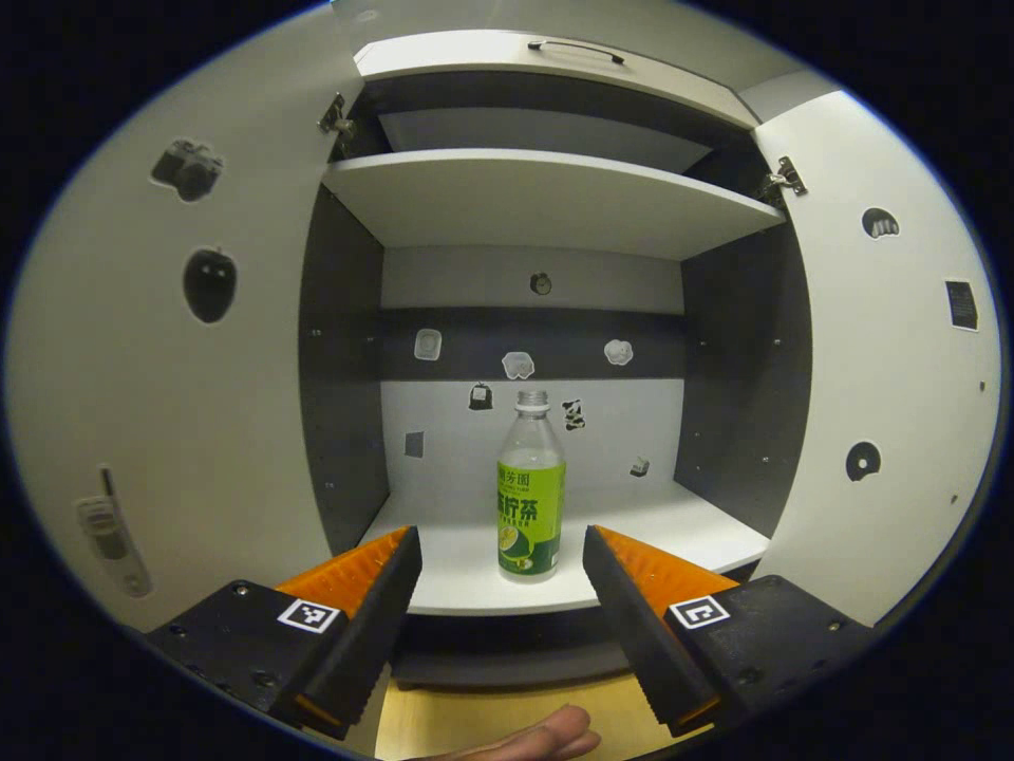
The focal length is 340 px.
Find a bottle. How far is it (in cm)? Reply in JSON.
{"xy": [531, 468], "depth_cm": 26.8}
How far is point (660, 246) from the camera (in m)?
0.415
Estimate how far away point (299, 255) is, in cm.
18.7
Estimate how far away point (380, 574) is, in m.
0.102
